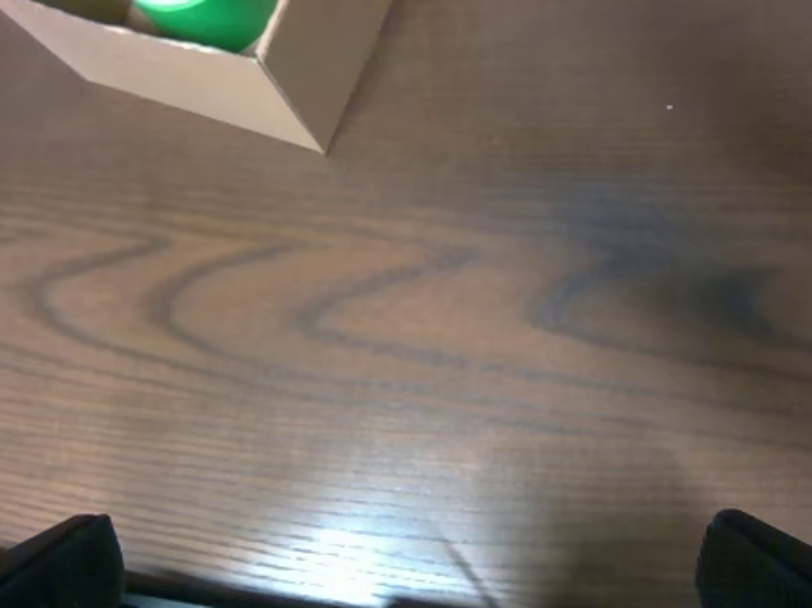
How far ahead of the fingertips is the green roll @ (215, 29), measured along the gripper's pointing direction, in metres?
Around 0.31 m
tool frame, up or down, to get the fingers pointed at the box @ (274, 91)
Up
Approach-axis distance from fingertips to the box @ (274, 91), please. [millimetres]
Around 258 mm
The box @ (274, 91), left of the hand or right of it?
Left
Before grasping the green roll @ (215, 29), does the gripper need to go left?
Yes
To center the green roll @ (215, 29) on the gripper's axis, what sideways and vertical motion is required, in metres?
0.11 m to the left, 0.09 m up
